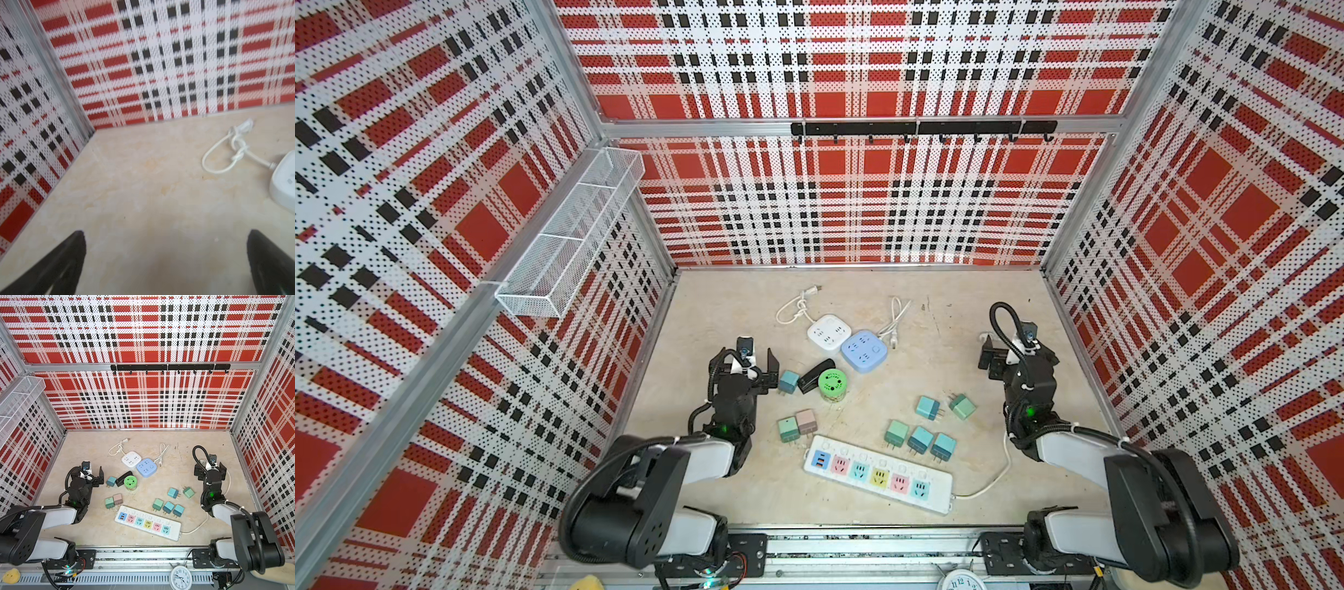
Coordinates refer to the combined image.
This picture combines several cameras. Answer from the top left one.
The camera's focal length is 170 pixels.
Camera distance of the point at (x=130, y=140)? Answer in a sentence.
It's about 45.6 cm away.
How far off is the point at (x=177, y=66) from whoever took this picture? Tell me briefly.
Close to 44.1 cm.
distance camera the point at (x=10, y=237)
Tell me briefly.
Depth: 36.3 cm.
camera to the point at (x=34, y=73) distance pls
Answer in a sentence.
I'd estimate 44.6 cm.
